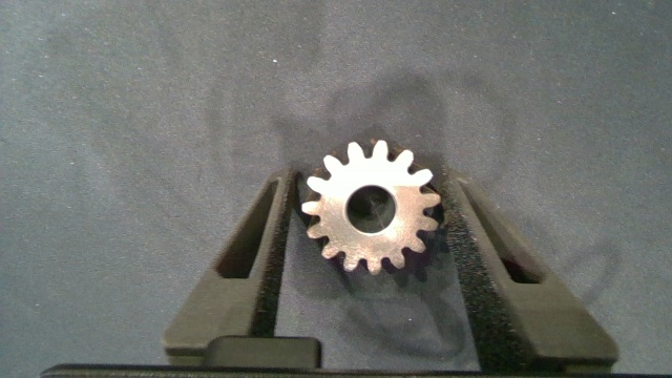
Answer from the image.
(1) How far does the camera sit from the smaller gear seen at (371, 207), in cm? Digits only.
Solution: 12.6
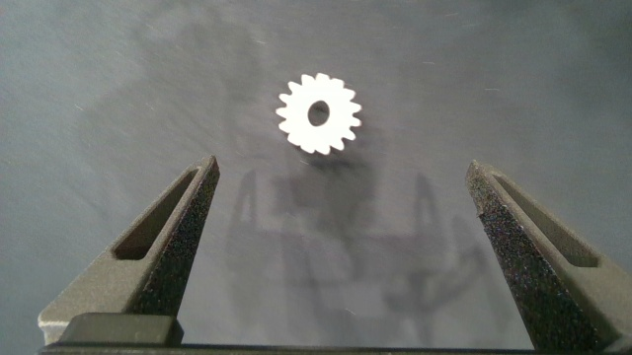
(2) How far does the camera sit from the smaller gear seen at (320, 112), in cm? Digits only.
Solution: 18.4
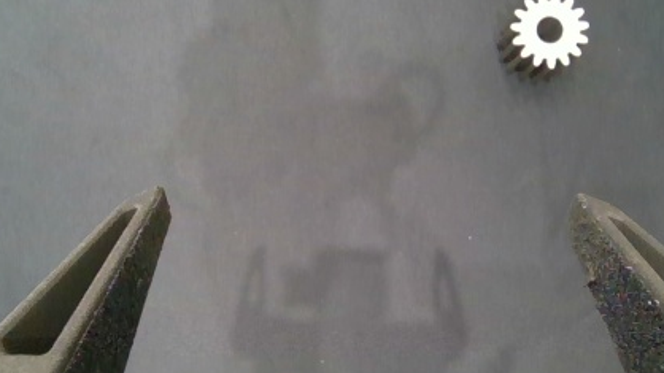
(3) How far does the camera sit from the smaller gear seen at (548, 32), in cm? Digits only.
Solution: 30.1
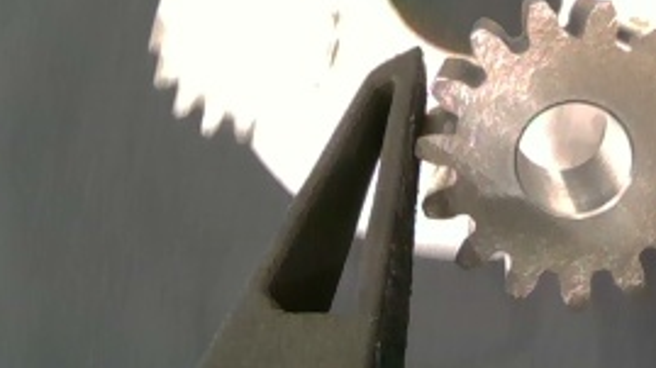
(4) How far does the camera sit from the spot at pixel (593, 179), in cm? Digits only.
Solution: 10.7
